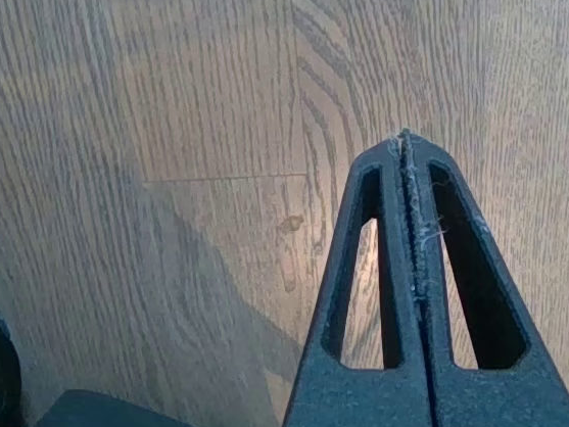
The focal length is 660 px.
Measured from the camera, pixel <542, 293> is 49.1 centimetres away.
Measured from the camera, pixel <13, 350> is 56.0 centimetres away.
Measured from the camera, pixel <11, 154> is 50.0 centimetres away.
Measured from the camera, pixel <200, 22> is 44.0 centimetres away.
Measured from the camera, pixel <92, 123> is 48.1 centimetres away.
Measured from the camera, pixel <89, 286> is 54.3 centimetres away.
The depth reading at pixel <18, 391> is 57.2 centimetres.
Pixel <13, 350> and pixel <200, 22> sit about 31.2 centimetres from each other.
